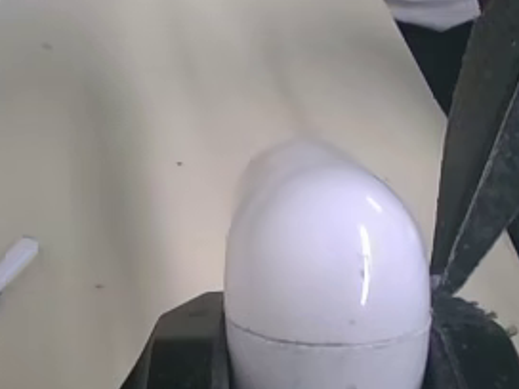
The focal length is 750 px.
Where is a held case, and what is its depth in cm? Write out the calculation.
Pixel: (325, 368)
Opposite edges: (229, 356), (426, 356)
Apparent span = 426 - 229 = 197 px
Real span ≈ 1.9 cm
Depth = focal length * real span / apparent span = 750 * 1.9 / 197 = 7.2 cm
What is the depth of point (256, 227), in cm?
7.5
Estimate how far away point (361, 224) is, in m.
0.072
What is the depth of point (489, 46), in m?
0.110
